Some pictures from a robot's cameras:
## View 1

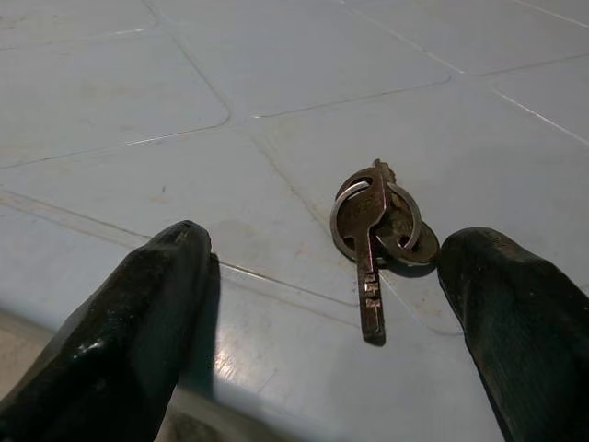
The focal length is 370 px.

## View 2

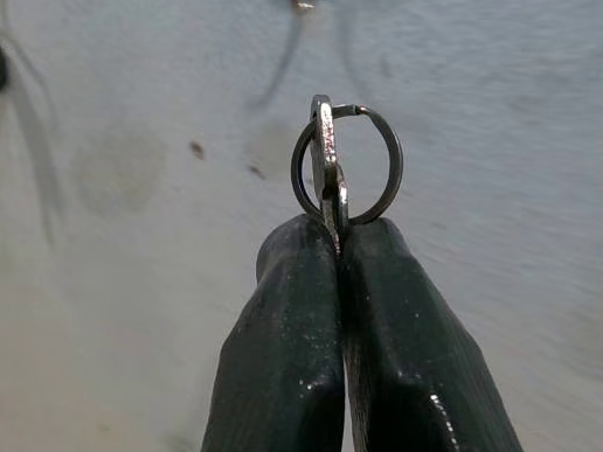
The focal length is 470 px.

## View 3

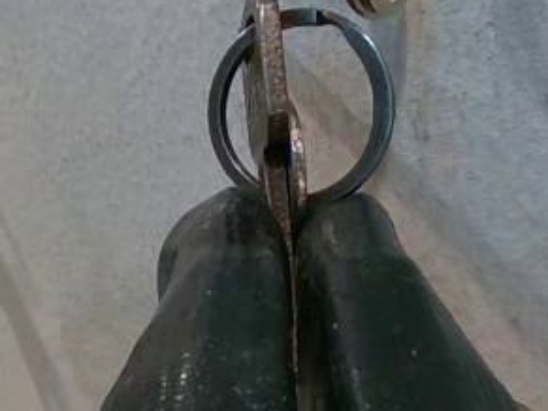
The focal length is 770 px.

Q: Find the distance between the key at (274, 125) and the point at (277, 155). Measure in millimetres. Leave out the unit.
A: 5
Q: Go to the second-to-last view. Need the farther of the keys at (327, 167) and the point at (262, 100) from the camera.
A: point at (262, 100)
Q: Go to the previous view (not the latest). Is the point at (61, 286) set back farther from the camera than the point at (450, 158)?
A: yes
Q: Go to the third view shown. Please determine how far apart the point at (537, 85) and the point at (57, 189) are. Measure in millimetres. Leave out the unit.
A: 147
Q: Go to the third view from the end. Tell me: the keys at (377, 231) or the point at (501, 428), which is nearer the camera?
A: point at (501, 428)
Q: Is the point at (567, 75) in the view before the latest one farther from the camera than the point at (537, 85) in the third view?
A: yes
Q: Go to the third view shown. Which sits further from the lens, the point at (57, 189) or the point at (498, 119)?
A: point at (57, 189)
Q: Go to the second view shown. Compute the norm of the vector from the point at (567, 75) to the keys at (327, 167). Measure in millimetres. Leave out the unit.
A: 97
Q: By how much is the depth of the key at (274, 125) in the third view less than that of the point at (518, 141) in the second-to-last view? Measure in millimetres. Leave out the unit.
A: 48
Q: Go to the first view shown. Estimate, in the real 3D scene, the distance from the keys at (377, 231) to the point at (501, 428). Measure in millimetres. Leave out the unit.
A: 53
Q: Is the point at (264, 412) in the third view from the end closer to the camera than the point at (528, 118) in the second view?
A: yes
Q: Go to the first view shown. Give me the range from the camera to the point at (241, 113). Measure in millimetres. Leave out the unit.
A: 155
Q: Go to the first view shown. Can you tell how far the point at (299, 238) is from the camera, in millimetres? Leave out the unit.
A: 113
